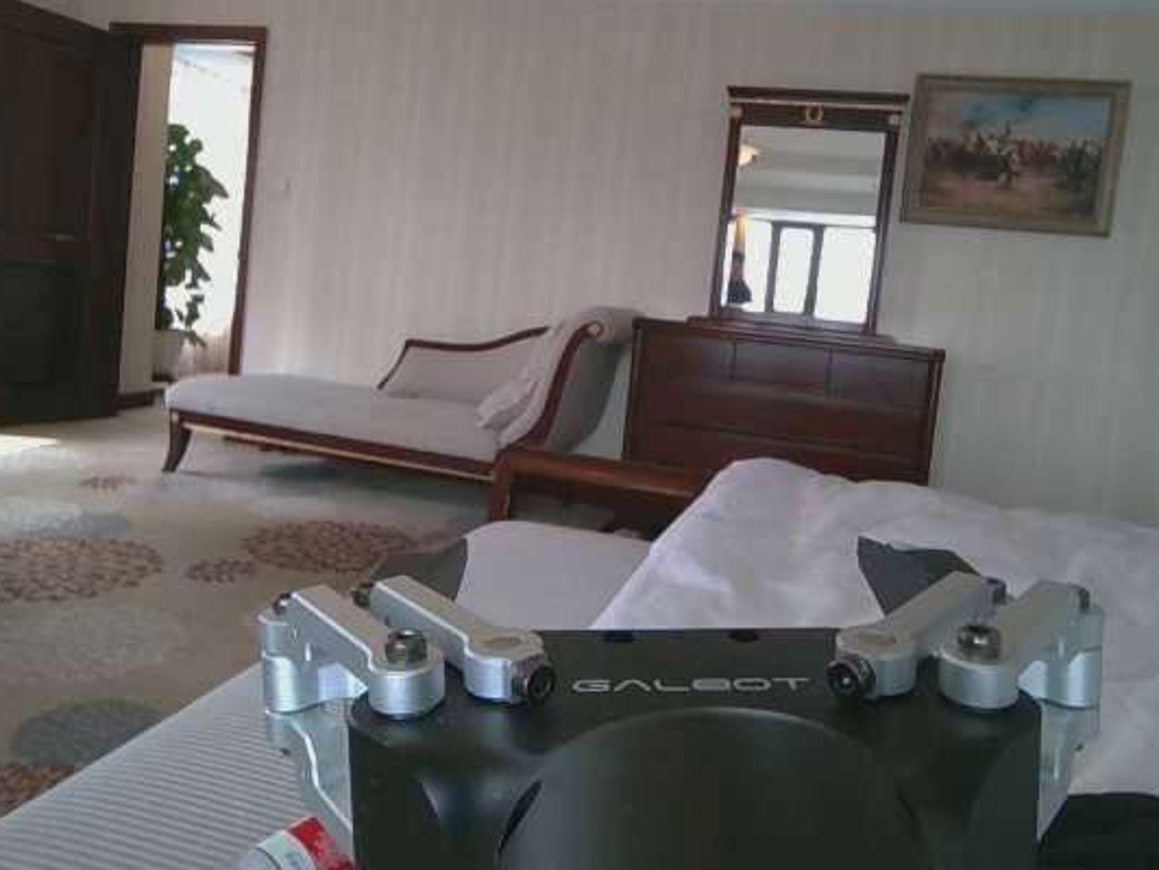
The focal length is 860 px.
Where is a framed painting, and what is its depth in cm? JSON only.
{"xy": [1011, 151], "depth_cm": 337.3}
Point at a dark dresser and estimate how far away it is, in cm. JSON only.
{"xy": [787, 395], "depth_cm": 317.7}
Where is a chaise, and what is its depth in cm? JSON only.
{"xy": [386, 400], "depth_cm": 366.4}
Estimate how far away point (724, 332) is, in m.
3.225
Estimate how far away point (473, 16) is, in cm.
386.1
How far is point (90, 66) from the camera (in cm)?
410.7
